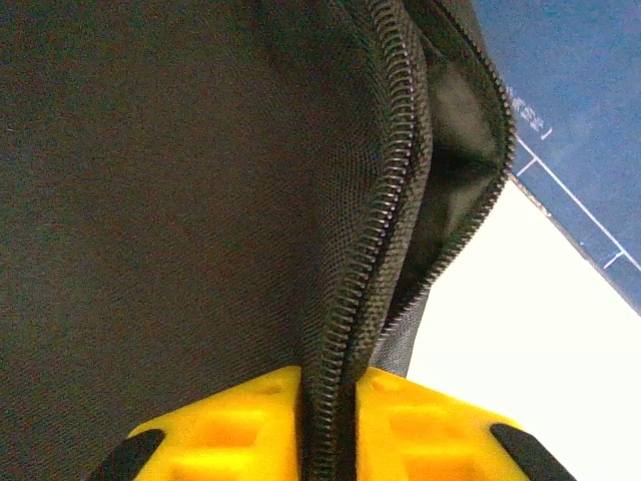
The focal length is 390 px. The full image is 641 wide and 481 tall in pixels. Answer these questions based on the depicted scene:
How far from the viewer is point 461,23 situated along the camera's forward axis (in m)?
0.086

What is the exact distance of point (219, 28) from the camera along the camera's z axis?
132 millimetres

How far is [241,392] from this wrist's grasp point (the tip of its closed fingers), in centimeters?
2.4

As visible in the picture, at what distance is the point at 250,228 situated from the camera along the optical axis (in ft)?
0.414

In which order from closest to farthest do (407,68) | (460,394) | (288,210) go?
(407,68) < (288,210) < (460,394)

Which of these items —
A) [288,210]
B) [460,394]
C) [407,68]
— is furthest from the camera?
[460,394]

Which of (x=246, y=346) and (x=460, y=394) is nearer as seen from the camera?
(x=246, y=346)

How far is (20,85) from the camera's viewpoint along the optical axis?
0.464 feet

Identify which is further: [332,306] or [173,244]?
[173,244]

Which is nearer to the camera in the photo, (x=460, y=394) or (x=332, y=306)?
(x=332, y=306)

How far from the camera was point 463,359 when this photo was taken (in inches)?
6.49

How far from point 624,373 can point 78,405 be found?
21.4 centimetres

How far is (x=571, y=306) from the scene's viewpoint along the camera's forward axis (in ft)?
0.519

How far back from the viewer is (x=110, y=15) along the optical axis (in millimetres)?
138

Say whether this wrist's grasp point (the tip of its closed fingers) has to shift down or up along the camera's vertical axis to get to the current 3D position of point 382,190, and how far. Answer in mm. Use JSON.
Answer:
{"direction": "up", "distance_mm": 44}

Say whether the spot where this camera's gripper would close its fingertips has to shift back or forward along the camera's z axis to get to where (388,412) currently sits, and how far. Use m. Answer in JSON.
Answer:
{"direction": "back", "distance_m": 0.024}

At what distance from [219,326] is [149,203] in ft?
0.165

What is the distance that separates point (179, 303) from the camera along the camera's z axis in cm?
13.4

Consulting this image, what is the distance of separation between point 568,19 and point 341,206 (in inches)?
4.80

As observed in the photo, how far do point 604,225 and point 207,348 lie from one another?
155 mm

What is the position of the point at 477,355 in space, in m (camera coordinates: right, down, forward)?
(0.065, 0.049, 0.164)

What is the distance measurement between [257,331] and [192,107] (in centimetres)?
7.9

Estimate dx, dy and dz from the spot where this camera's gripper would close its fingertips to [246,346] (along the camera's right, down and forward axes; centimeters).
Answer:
(-2.5, -0.1, 2.9)

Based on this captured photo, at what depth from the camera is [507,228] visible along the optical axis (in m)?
0.156

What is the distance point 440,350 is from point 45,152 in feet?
0.566

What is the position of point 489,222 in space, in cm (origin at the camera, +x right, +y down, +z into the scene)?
(6.7, -0.6, 15.6)

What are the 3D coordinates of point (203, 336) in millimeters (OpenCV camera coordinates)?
(-39, 32, 130)
